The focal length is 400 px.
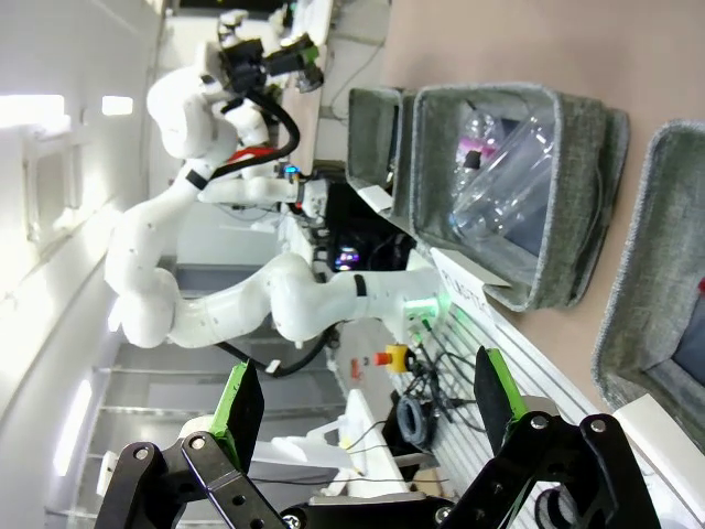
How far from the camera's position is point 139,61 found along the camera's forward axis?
145.51 inches

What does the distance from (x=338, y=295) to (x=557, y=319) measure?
0.510 meters

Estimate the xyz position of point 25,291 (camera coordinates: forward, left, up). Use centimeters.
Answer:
(195.7, 207.3, -11.8)

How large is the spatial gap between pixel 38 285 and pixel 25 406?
2.651 feet

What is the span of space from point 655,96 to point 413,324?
0.737 m

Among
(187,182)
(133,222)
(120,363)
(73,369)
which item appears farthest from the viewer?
(120,363)

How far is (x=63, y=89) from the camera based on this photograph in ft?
7.174

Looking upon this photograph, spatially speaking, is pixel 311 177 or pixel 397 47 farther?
pixel 311 177

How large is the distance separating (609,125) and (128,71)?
4.547 m

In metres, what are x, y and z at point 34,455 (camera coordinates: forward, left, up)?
(1.829, 2.072, -1.193)

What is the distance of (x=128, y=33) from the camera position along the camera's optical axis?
126.35 inches

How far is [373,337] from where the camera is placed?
3.110m

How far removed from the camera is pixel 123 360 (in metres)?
3.502

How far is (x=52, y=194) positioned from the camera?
2252mm

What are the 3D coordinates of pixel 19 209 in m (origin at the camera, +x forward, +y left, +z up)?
(1.828, 2.028, 0.383)

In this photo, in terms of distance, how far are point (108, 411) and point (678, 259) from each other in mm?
3808

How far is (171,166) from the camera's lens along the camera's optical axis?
4679 millimetres

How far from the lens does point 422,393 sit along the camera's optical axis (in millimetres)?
953

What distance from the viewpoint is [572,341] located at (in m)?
0.403

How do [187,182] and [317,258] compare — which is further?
[317,258]

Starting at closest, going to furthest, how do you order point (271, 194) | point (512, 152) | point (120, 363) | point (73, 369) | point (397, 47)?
point (512, 152), point (397, 47), point (271, 194), point (73, 369), point (120, 363)

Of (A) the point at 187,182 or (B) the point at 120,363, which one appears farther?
(B) the point at 120,363

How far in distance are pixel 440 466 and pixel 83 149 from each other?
11.154 feet
